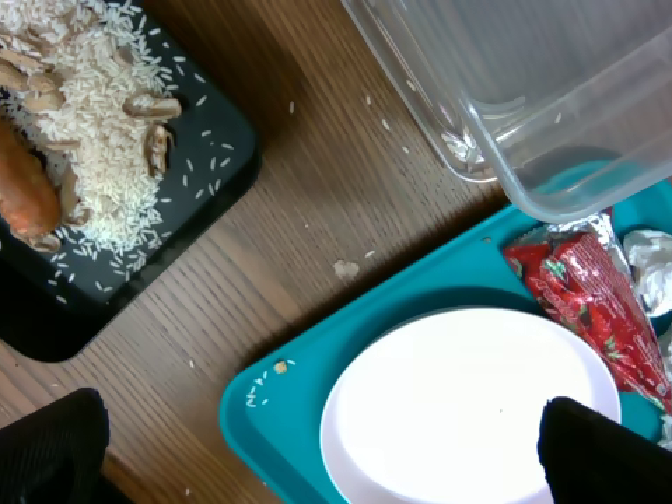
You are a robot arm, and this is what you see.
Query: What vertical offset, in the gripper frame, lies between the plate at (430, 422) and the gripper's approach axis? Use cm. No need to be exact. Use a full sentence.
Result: Seen from the wrist camera, the plate at (430, 422) sits off the gripper axis vertically, at 16 centimeters down.
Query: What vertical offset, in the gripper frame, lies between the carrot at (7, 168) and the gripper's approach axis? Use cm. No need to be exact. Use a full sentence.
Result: Seen from the wrist camera, the carrot at (7, 168) sits off the gripper axis vertically, at 1 centimeter up.
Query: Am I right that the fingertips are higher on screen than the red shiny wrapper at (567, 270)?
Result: No.
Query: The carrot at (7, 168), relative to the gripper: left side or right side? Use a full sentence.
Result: Compared with the jaws, the carrot at (7, 168) is off to the left.
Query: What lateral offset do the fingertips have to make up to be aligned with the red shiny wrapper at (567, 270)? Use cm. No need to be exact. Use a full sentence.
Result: To line the gripper up with the red shiny wrapper at (567, 270), it needs to move 13 centimeters right.
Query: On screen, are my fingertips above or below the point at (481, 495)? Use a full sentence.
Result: In the camera image, the fingertips are above the point at (481, 495).
